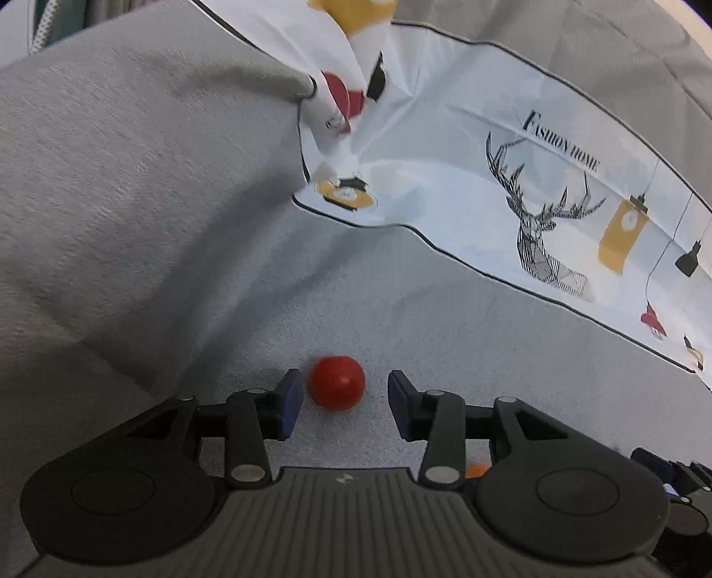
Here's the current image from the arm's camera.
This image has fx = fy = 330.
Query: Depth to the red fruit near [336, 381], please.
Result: About 173 mm.
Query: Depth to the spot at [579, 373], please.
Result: About 248 mm.
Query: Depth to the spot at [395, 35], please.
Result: About 281 mm.
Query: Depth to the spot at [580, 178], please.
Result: About 330 mm.
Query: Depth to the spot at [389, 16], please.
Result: About 198 mm.
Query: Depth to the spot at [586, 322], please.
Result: About 291 mm.
